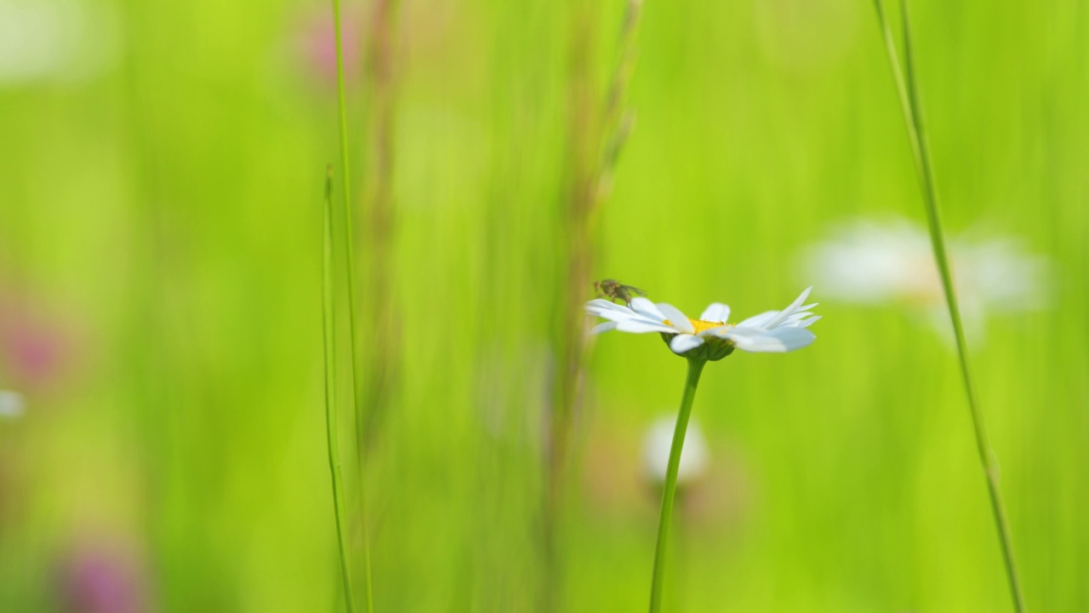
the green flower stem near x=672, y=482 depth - 195 mm
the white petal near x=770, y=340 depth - 198 mm
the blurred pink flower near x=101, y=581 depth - 367 mm
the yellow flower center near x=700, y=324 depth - 231 mm
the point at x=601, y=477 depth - 479 mm
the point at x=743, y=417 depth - 534 mm
